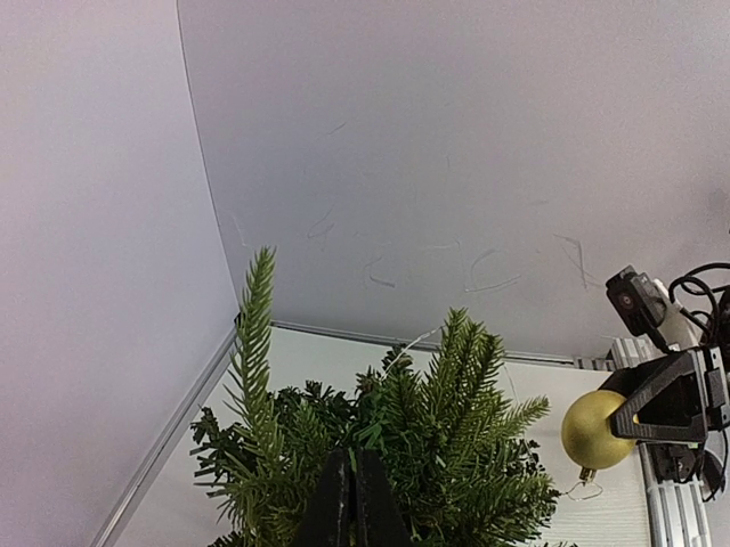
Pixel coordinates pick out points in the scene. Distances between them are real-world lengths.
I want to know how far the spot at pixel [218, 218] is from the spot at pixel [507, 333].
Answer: approx. 56 cm
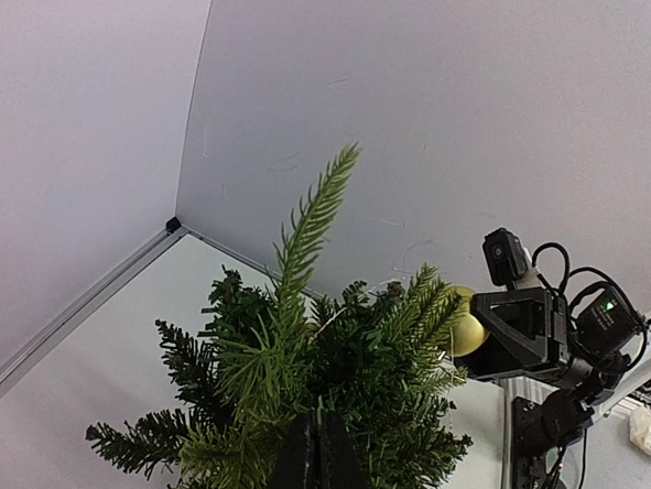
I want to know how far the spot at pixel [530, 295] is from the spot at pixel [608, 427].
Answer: approx. 69 cm
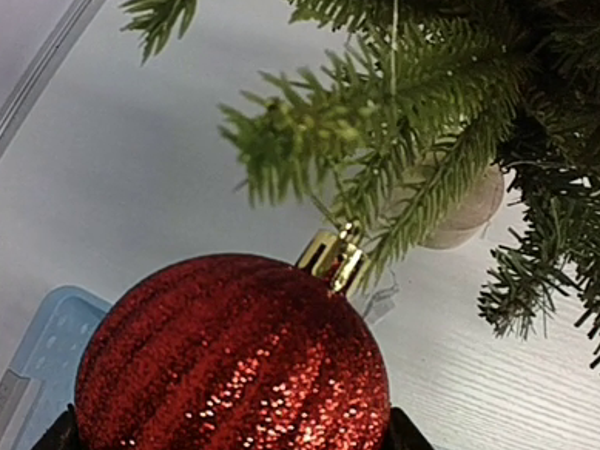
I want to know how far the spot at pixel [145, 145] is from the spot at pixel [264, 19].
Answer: approx. 16 cm
